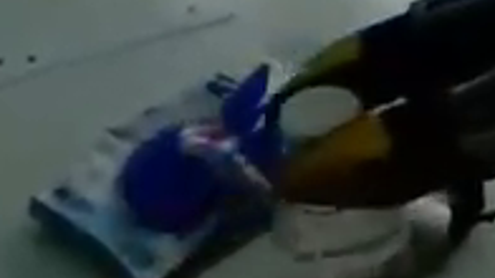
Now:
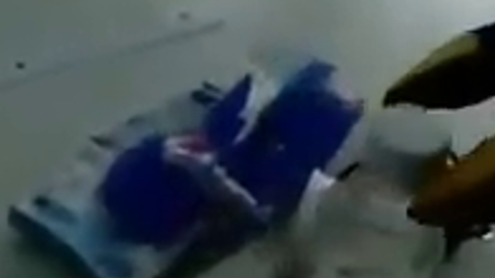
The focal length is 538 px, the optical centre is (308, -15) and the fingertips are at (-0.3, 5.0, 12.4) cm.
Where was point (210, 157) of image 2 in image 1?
[230, 145]
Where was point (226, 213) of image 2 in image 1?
[243, 201]
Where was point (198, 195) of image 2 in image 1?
[215, 184]
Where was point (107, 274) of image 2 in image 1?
[130, 262]
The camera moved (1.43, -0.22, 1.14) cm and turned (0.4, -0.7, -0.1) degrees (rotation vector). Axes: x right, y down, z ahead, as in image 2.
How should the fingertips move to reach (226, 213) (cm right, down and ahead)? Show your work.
Same point in image 1: (243, 201)
Lens distortion: too large to triangulate
Depth by eye ≈ 34.9 cm
Right of the camera ≈ -5.7 cm
Down from the camera ≈ 15.9 cm
From the fingertips = (right, down, depth) − fingertips = (-5.7, 15.9, 34.9) − (-0.3, 5.0, 12.4) = (-5.4, 10.9, 22.5) cm
Would closing now pinch that exact spot? no
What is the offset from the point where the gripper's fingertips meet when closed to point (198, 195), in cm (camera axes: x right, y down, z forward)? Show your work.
Same point in image 1: (215, 184)
Lens distortion: too large to triangulate
Depth by eye ≈ 34.8 cm
Right of the camera ≈ -7.6 cm
Down from the camera ≈ 14.6 cm
From the fingertips = (right, down, depth) − fingertips = (-7.6, 14.6, 34.8) − (-0.3, 5.0, 12.4) = (-7.3, 9.6, 22.4) cm
Would closing now pinch that exact spot? no
